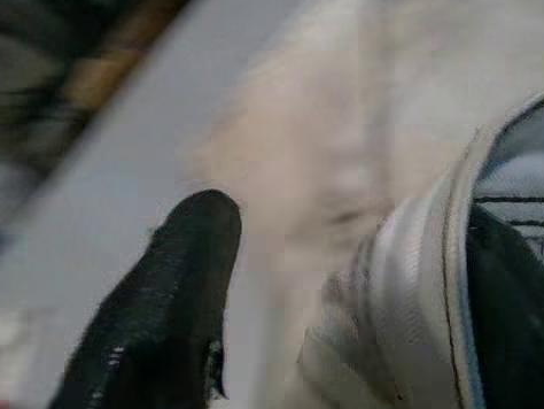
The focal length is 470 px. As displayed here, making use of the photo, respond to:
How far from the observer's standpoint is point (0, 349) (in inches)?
16.33

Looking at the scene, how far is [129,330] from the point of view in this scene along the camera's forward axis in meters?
0.062

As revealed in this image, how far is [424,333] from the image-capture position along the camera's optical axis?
0.076 m

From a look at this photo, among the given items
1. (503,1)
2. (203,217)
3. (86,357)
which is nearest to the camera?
(86,357)

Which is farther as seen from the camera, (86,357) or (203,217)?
(203,217)

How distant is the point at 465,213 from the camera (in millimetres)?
74

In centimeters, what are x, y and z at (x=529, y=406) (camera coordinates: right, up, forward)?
(3.6, -2.8, 6.4)

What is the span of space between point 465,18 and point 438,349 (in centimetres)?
22.8

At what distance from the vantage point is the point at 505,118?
0.258 feet

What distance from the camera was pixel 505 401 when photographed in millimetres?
66

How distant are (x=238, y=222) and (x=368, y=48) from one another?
224 mm

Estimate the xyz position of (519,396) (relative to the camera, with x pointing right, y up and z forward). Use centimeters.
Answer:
(3.5, -2.7, 6.5)

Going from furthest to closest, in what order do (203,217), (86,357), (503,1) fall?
1. (503,1)
2. (203,217)
3. (86,357)

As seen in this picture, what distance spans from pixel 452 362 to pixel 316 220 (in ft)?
0.550

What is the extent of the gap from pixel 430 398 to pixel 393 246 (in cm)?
2.6

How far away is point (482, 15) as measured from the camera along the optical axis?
240 mm

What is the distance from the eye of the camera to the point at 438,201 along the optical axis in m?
0.078

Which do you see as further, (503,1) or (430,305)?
(503,1)

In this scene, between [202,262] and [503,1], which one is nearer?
[202,262]

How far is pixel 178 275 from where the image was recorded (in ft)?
0.228

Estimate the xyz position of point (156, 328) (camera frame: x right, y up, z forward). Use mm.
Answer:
(-15, -16, 62)
